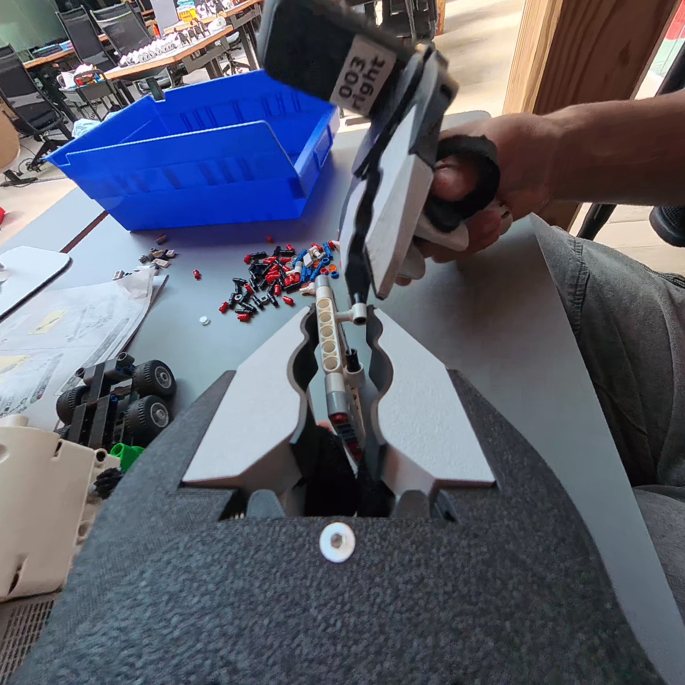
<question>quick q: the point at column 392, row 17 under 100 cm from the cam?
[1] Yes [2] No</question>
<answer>2</answer>
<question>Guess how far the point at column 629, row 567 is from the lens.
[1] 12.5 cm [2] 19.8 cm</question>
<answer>1</answer>
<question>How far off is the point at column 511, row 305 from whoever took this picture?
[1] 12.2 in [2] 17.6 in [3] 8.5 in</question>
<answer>3</answer>
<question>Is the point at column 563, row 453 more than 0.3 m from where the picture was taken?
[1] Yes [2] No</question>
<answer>2</answer>
